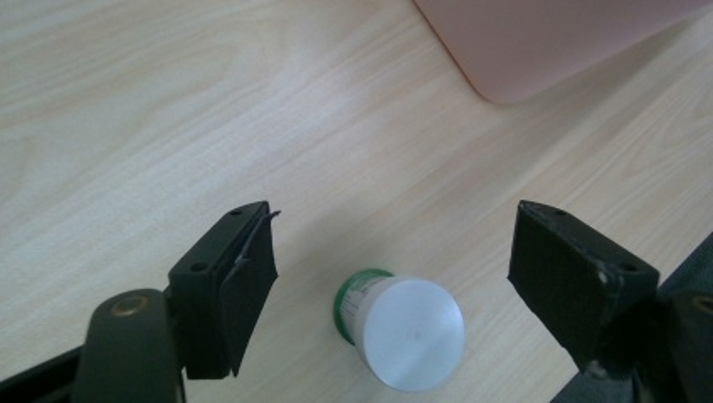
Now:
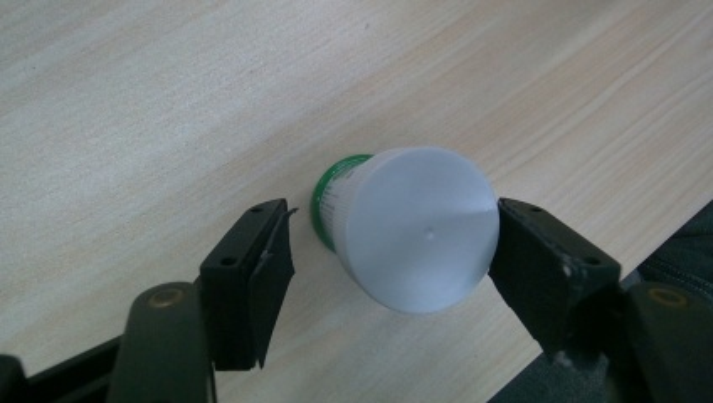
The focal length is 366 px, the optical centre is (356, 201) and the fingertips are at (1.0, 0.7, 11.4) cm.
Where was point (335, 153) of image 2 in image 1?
[351, 268]
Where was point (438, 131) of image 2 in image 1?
[426, 249]
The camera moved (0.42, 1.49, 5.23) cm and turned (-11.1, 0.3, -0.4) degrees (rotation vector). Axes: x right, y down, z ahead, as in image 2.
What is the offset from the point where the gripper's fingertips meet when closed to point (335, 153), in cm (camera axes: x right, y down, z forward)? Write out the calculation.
In image 1: (351, 268)
Lens distortion: small
With the camera's turn undone = (351, 268) rotated by (11.1, -0.3, 0.4) degrees = (349, 196)
Disparity in y = 196 - 153 = 43 px
Pixels from centre = 196 - 201 = -5 px
Depth = (focal length * move down - pixels from centre * move ahead) / disparity = (366 * 1.49 - (-5) * 5.23) / 43 = (545.34 - (-26.15)) / 43 = 571.49 / 43 = 13.3 cm
Right of the camera = (x - centre x) * depth / focal length = (335 - 356) * 13.3 / 366 = -0.8 cm
Down from the camera = (y - centre y) * depth / focal length = (153 - 201) * 13.3 / 366 = -1.7 cm
Offset = (right, down, depth) - fingertips = (-0.8, -1.7, 13.3) - (1.0, 0.7, 11.4) = (-1.8, -2.4, 1.9) cm
Between the fingers? no
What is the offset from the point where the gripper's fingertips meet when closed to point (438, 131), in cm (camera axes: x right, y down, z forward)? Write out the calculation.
In image 1: (426, 249)
Lens distortion: small
With the camera's turn undone = (426, 249) rotated by (11.1, -0.3, 0.4) degrees = (423, 178)
Disparity in y = 178 - 131 = 47 px
Pixels from centre = 178 - 201 = -23 px
Depth = (focal length * move down - pixels from centre * move ahead) / disparity = (366 * 1.49 - (-23) * 5.23) / 47 = (545.34 - (-120.29)) / 47 = 665.63 / 47 = 14.2 cm
Right of the camera = (x - centre x) * depth / focal length = (438 - 356) * 14.2 / 366 = 3.2 cm
Down from the camera = (y - centre y) * depth / focal length = (131 - 201) * 14.2 / 366 = -2.7 cm
Offset = (right, down, depth) - fingertips = (3.2, -2.7, 14.2) - (1.0, 0.7, 11.4) = (2.2, -3.4, 2.8) cm
Between the fingers? no
